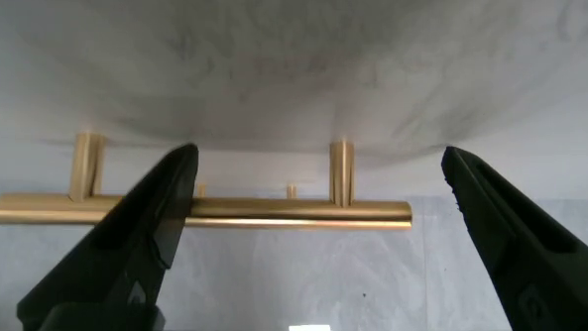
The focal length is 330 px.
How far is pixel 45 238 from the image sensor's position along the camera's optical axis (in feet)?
1.68

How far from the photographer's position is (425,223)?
23.28 inches

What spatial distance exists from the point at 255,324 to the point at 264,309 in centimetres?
2.6

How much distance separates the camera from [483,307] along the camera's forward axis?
0.59 metres

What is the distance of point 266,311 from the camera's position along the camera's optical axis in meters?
0.54

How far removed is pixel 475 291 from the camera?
0.59 m

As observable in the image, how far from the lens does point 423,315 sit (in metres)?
0.57

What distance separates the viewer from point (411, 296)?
57.2cm

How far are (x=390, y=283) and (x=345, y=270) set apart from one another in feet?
0.28

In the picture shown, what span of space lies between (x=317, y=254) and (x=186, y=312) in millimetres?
230

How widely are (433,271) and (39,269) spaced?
0.65 meters

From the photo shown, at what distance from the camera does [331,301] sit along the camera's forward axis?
1.816 ft

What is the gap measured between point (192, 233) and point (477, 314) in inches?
20.72

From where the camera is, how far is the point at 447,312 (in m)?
0.58

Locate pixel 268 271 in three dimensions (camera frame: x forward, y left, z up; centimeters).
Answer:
(54.6, 4.3, -17.7)

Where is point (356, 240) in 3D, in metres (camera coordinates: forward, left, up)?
(0.571, -0.110, -0.132)

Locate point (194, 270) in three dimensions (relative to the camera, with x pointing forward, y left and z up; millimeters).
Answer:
(531, 161, -170)

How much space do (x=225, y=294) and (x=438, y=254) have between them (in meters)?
0.38
